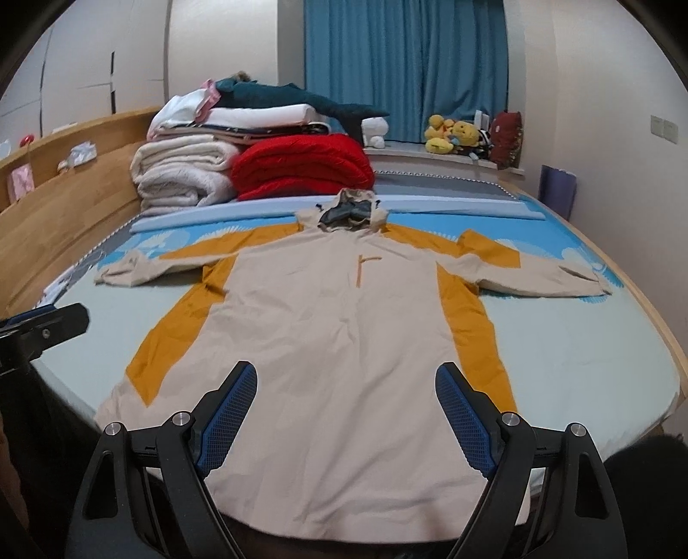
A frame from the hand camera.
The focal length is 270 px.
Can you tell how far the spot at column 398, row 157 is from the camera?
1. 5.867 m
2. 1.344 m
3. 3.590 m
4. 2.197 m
2. 1.344 m
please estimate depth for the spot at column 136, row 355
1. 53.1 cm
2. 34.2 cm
2. 34.2 cm
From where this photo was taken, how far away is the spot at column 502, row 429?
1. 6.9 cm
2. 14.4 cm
1. 6.9 cm
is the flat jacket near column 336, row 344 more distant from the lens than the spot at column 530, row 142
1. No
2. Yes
1. No
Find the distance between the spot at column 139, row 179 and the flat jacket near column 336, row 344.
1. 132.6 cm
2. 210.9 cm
1. 132.6 cm
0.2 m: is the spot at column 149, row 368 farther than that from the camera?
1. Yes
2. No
1. Yes
